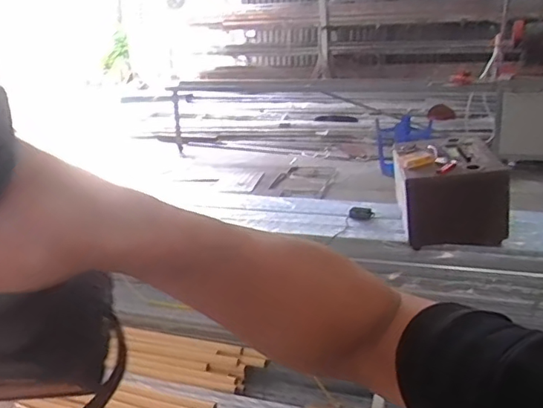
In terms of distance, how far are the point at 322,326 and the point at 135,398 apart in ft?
4.130

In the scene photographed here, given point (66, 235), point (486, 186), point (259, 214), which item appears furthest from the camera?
point (259, 214)

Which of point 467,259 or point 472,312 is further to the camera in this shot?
point 467,259

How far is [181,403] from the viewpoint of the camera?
4.829ft

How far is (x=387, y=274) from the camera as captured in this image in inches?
65.77

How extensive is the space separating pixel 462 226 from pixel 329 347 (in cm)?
131.6

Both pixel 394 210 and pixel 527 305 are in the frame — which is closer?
pixel 527 305

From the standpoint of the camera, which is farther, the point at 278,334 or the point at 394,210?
the point at 394,210

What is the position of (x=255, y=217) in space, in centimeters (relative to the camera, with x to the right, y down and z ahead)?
(-5.1, 4.4, 185.2)

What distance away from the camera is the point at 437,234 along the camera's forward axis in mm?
1600

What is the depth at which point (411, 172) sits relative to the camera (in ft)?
5.149

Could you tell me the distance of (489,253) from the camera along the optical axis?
1582 mm

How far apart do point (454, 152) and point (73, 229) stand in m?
1.594

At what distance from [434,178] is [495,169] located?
17.9 cm

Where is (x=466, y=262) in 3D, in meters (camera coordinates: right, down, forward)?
(0.557, 0.167, 1.600)

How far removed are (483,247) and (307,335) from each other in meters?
1.362

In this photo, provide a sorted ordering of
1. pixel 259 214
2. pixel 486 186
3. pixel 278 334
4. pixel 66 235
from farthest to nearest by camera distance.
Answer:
pixel 259 214, pixel 486 186, pixel 278 334, pixel 66 235

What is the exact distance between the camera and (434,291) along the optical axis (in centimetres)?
162.2

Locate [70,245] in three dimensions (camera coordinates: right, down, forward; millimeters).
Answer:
(-79, 16, 221)

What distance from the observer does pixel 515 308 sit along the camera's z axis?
1570mm

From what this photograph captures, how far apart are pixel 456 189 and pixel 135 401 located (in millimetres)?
1025

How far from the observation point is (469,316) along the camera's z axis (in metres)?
0.350

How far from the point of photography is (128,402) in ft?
4.817
